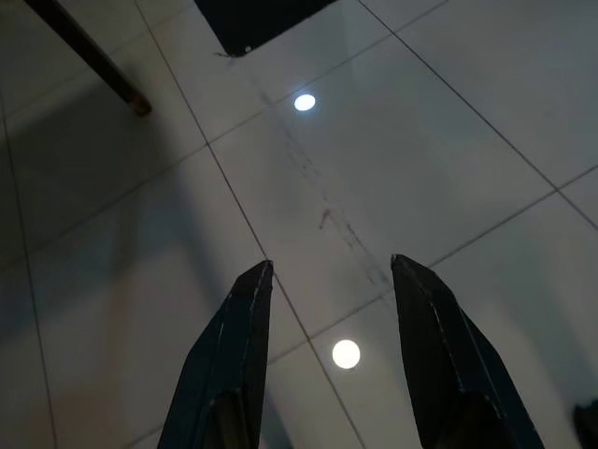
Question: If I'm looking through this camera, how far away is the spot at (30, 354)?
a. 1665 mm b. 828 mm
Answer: b

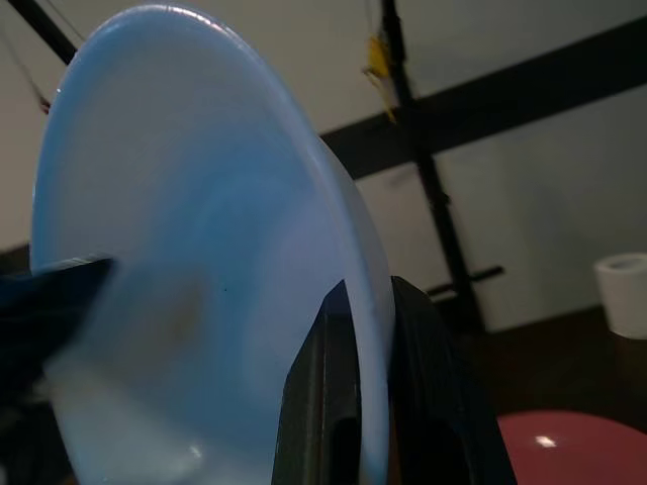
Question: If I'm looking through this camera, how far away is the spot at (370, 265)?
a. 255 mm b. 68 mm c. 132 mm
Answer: b

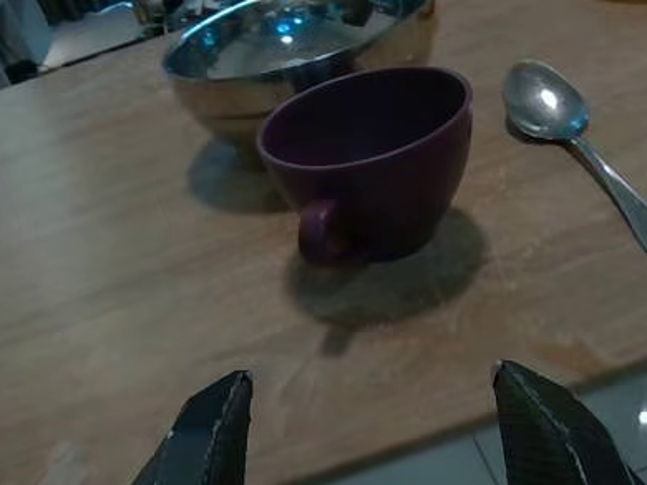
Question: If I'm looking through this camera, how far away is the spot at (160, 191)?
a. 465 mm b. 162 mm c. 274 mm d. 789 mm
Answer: a

